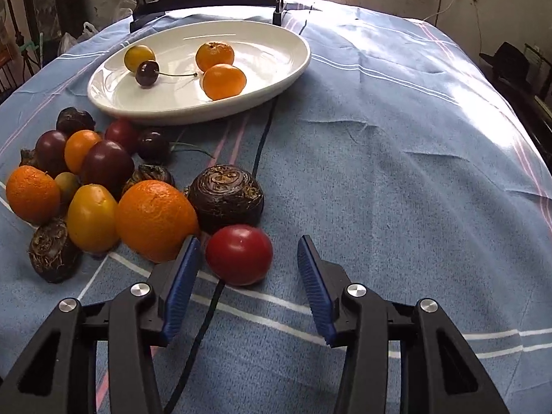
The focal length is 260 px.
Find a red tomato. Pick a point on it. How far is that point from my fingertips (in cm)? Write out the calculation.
Where the fingertips would meet: at (250, 247), depth ~ 12.9 cm
Red tomato: at (239, 254), depth ~ 11.1 cm
Forward = object depth - fingertip depth = 11.1 - 12.9 = -1.8 cm
Right of the fingertips ~ -0.5 cm
Down from the fingertips ~ -0.2 cm
Distance = sqrt(forward**2 + right**2 + down**2) = sqrt((-1.8)**2 + (-0.5)**2 + (-0.2)**2) = 1.9 cm
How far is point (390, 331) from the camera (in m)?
0.061
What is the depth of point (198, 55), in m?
0.254
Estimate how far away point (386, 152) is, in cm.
17.5
